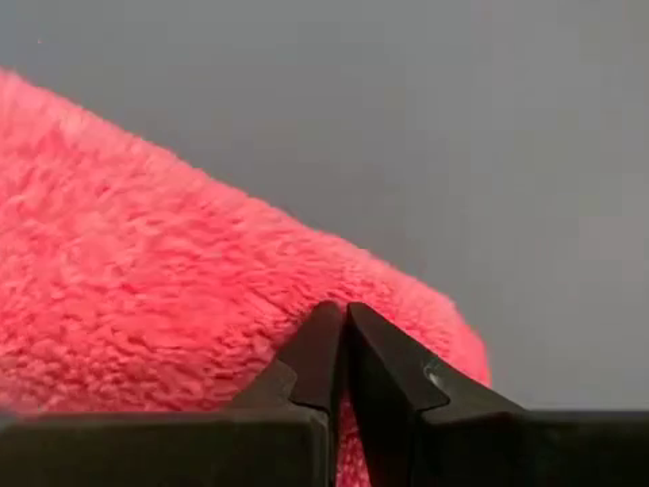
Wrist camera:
Camera-to-point at (411, 386) range?
It's about 65 millimeters away.
Between the towel seen at (122, 257) and the point at (141, 325), what's the distance?
15 millimeters or so.
What is the distance between the camera and the towel seen at (122, 257)?
About 88 millimeters.
Determine the distance from the point at (411, 386) to the point at (390, 382).
My estimate is 4 millimeters.
